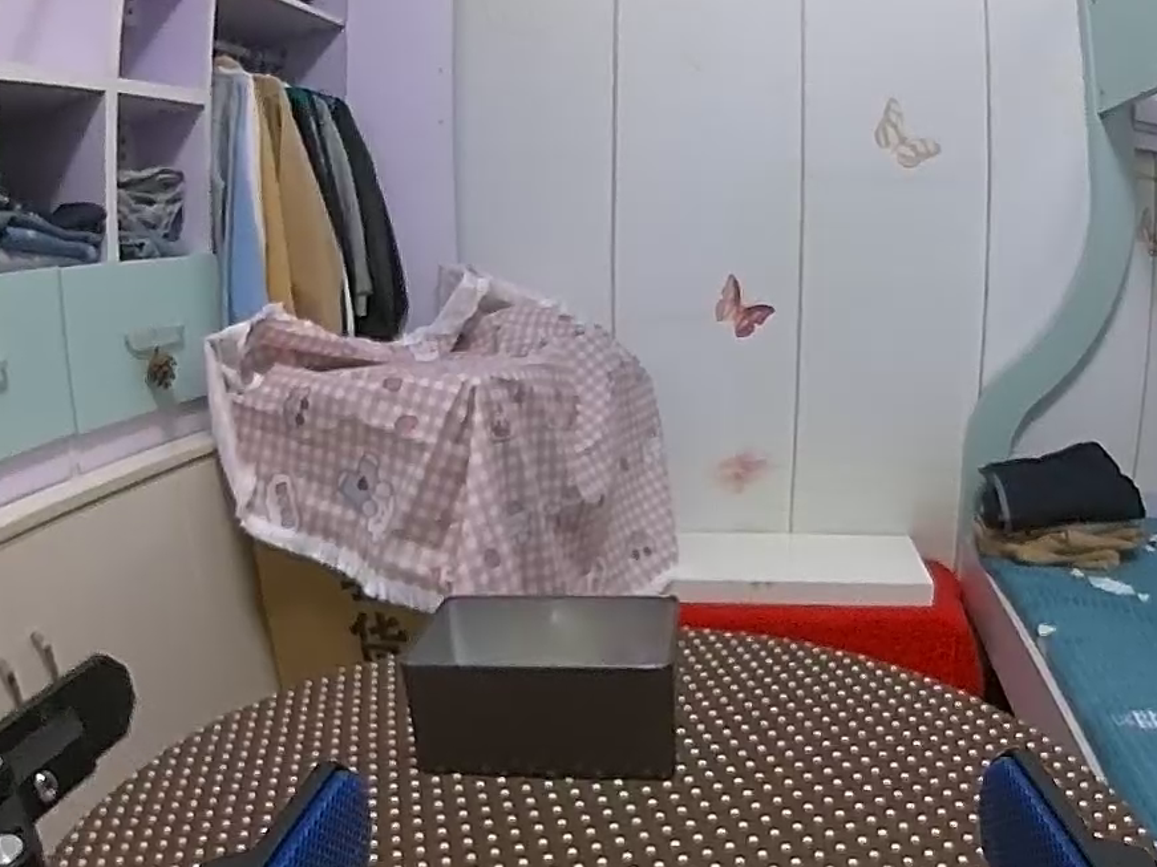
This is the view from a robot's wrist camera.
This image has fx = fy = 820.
Q1. For the dark grey box, is its width over 200 mm?
[A] Yes [B] No
A1. B

Q2. How far is the dark grey box from me, looking through this camera?
[A] 221 mm [B] 413 mm
A2. B

Q3. So how far away from us is the pink checked cloth in this picture?
[A] 1063 mm [B] 541 mm [C] 2089 mm
A3. A

